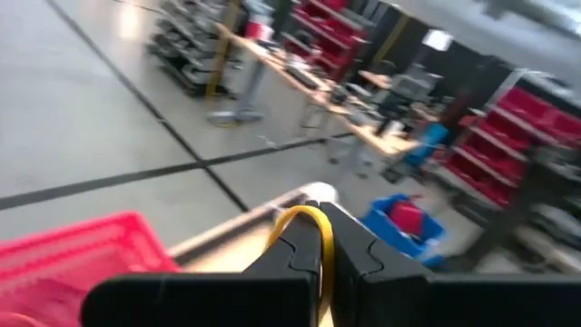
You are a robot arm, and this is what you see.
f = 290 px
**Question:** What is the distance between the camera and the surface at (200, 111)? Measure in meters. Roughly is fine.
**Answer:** 2.8 meters.

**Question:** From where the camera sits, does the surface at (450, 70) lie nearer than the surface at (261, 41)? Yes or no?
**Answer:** No.

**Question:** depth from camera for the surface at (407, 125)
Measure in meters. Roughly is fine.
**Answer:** 2.3 meters.

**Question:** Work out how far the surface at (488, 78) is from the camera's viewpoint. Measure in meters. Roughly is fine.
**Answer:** 3.9 meters.

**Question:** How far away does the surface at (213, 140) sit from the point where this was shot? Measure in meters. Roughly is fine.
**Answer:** 2.5 meters.

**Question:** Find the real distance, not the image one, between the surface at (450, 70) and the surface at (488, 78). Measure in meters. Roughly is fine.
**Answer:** 0.5 meters.

